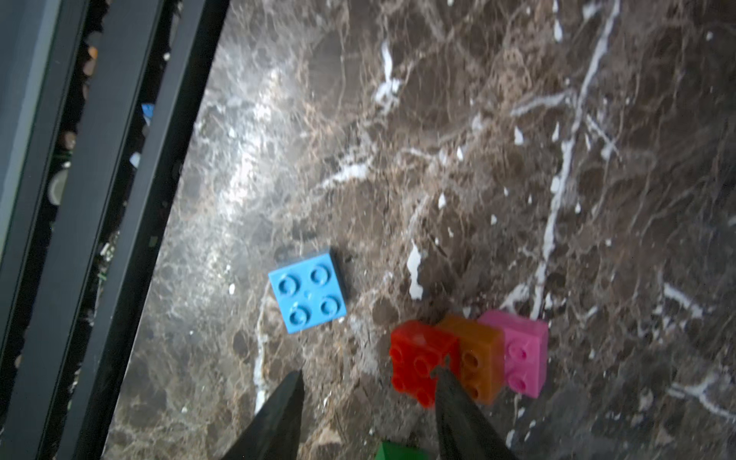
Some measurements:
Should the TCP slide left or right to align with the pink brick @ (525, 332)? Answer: Right
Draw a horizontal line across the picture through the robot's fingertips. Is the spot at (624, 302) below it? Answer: No
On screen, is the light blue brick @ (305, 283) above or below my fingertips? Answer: Above
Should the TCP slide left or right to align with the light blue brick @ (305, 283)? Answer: Left
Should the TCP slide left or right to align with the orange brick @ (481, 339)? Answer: Right
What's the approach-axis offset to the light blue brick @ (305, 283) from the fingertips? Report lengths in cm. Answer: 4.3 centimeters
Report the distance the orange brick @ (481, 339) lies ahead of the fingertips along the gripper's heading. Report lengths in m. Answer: 0.034 meters
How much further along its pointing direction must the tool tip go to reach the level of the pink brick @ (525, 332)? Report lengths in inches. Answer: 1.4 inches
